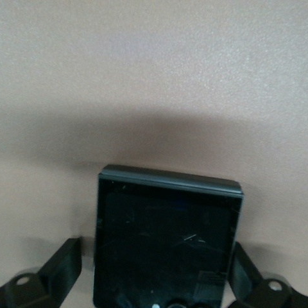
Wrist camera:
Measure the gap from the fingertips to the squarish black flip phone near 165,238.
40 millimetres
